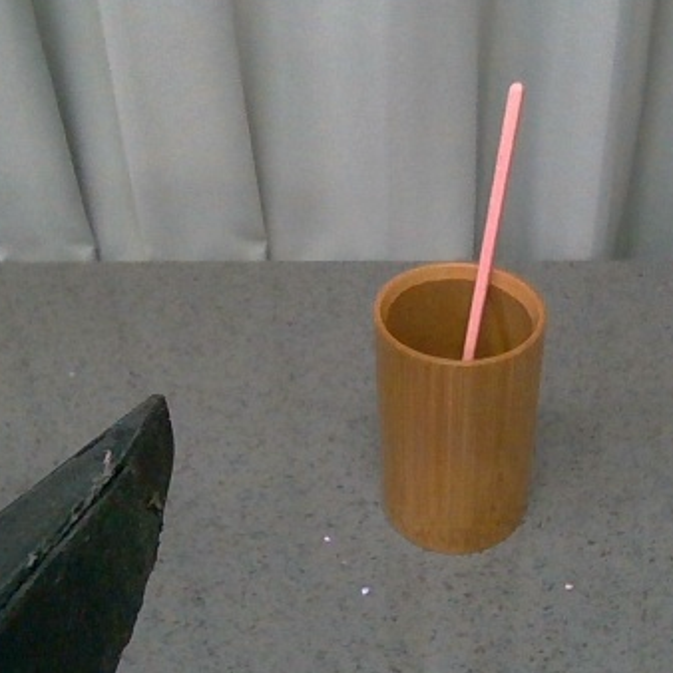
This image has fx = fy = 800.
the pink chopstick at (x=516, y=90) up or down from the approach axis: down
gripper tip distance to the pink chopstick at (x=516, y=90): 31.5 centimeters
